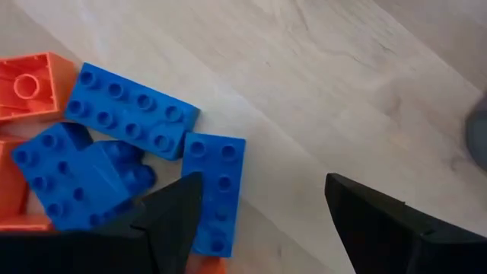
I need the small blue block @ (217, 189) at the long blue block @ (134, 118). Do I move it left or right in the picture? left
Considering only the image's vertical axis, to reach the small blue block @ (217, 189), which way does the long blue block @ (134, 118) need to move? down
